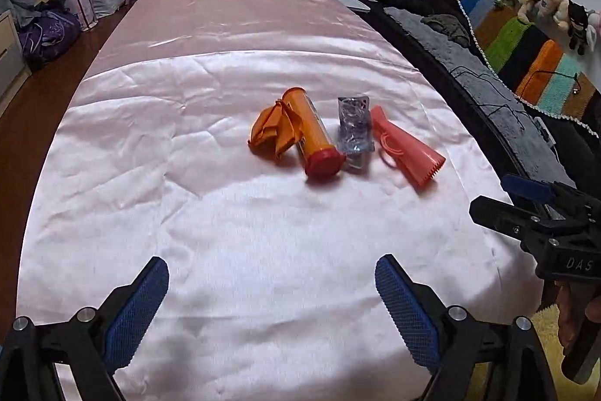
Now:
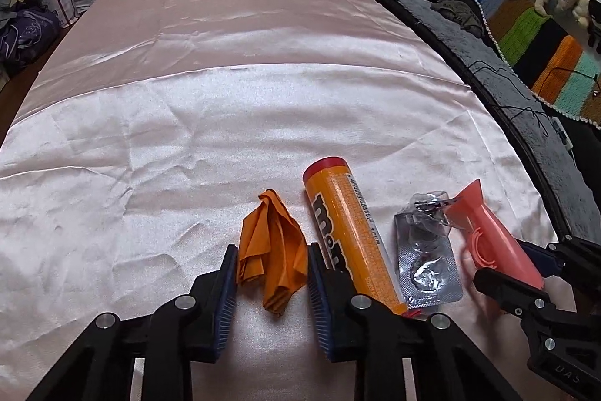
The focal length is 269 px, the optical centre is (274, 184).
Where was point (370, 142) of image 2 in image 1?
[328, 91]
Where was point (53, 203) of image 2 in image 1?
[128, 113]
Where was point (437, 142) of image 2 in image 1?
[377, 95]
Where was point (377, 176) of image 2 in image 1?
[330, 106]
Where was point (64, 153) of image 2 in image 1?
[135, 90]
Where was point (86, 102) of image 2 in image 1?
[149, 66]
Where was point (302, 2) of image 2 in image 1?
[295, 14]
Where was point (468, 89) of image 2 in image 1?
[416, 71]
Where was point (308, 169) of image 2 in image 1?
[286, 93]
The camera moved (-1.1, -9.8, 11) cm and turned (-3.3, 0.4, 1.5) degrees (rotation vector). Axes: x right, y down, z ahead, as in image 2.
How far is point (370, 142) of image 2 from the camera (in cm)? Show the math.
Match in image 1: (328, 91)
Lens distortion: too large to triangulate
Estimated depth ≈ 18.3 cm
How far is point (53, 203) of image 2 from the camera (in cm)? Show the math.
Match in image 1: (128, 113)
Lens distortion: too large to triangulate
Estimated depth ≈ 13.4 cm
